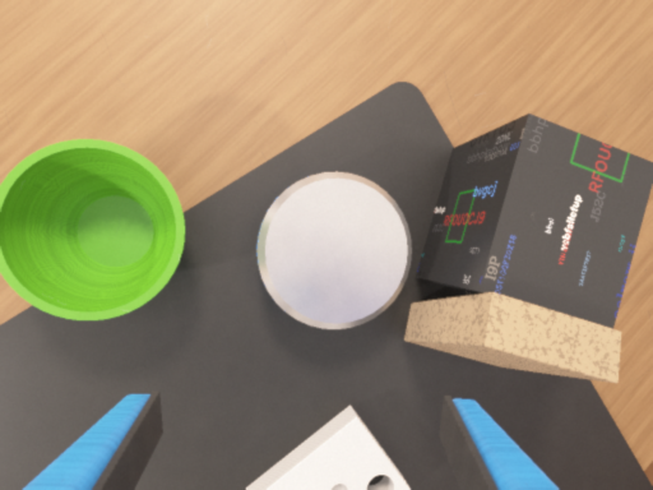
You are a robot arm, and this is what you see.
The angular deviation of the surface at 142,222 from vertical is 90 deg.
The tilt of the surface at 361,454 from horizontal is 0 deg.
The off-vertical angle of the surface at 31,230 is 27 deg.
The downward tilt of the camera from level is 80 deg.
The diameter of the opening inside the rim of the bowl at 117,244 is 3.0 inches.
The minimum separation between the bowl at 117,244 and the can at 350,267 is 1.4 inches.
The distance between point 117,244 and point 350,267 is 5.1 inches.
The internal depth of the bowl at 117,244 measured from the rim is 1.5 inches.
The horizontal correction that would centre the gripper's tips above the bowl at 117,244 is 3.8 inches.
